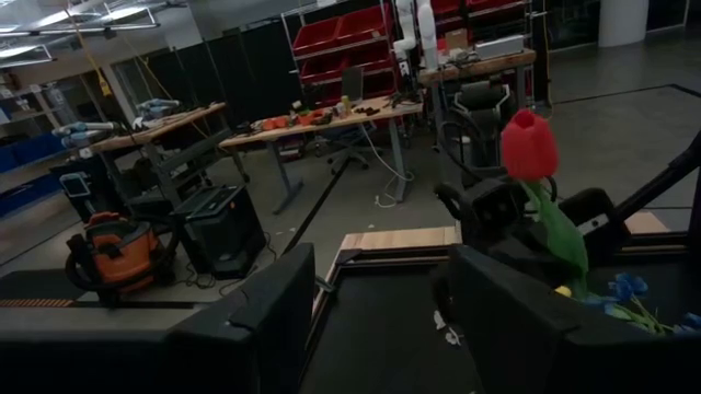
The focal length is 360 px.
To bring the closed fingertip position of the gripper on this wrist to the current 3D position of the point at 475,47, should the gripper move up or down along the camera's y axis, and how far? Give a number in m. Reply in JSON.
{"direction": "up", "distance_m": 1.118}

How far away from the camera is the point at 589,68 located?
5.323 m

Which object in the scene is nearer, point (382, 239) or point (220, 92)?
point (382, 239)

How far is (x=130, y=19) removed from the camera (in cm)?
505.6

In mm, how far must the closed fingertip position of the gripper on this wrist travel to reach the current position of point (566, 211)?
309

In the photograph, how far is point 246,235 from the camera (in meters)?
2.708

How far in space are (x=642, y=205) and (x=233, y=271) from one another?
2.466 metres

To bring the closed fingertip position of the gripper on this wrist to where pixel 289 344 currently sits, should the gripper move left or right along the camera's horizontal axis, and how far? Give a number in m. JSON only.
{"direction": "left", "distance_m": 0.024}

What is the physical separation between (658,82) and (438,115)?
327.2 cm

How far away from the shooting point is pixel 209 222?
2.433 m

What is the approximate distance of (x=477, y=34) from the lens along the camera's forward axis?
3.487m

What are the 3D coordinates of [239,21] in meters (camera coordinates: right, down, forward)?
(-1.524, -2.410, 4.729)

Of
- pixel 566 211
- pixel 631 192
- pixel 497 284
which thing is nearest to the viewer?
pixel 497 284

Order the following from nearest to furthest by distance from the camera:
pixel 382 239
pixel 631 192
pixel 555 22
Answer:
pixel 382 239
pixel 631 192
pixel 555 22

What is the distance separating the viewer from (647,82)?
419.2 centimetres

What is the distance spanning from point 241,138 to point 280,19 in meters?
2.096

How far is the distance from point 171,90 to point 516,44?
4557mm

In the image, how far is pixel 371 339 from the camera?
68.5 centimetres

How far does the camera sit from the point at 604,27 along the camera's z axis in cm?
555.6

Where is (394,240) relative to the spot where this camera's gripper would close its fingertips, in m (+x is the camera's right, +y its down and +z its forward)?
(0.104, 0.088, 0.852)

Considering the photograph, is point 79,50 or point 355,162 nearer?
point 355,162

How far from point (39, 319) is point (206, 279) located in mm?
1309

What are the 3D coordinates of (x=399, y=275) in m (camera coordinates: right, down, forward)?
(0.109, 0.176, 0.837)

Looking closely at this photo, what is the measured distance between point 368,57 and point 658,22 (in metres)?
4.996

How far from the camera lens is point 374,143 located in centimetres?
416.9

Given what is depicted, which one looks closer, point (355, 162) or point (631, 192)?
point (631, 192)

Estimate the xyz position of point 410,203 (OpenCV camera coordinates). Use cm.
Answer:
(48.8, 2.0, 302.9)
